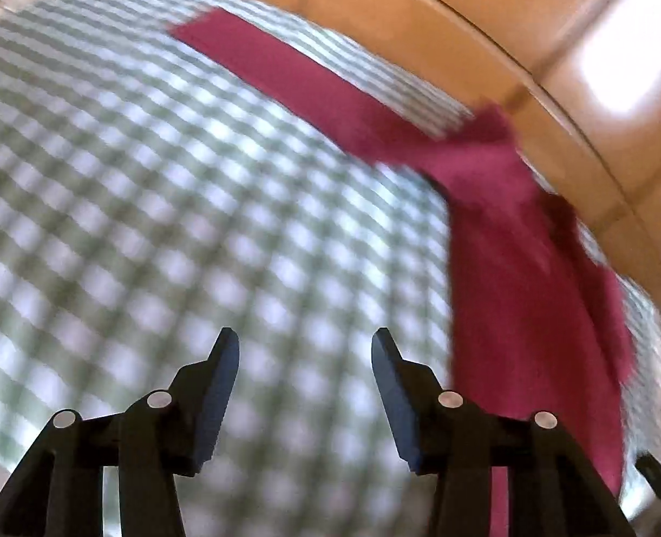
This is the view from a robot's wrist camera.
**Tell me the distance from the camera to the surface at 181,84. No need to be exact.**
~22 centimeters

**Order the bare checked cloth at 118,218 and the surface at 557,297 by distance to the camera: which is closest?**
the bare checked cloth at 118,218

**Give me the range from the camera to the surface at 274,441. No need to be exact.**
~14 centimeters

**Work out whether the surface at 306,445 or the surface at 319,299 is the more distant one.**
the surface at 319,299

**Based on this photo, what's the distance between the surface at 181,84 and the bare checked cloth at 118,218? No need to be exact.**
~14 centimeters

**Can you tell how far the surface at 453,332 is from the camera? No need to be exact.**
~23 centimeters

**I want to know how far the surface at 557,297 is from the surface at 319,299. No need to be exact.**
~32 centimeters

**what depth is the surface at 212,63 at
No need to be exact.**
~25 centimeters

